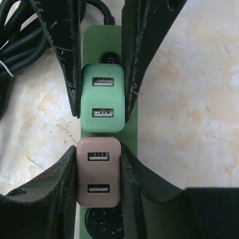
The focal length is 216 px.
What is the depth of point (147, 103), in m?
0.20
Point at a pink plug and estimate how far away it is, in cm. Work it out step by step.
Pixel: (98, 172)
Endpoints: (98, 137), (98, 207)
Span in pixels = 207 − 137 = 70 px
Actual span ≈ 3.9 cm
Distance = focal length × actual span / span in pixels = 216 × 3.9 / 70 = 12.0 cm
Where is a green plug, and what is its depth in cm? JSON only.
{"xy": [102, 99], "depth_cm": 12.2}
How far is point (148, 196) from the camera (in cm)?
6.5
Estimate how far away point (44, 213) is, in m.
0.05
